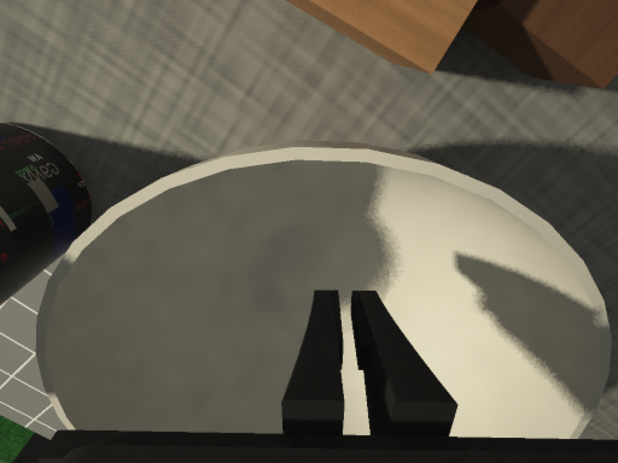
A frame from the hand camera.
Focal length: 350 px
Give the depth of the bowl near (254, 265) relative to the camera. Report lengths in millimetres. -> 185 millimetres
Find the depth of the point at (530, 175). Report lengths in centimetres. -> 16.2 centimetres
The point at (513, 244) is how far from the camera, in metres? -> 0.118 metres
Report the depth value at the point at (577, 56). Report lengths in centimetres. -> 10.1 centimetres
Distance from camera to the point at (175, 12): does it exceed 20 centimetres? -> Nope
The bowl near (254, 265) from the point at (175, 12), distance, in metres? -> 0.116 metres
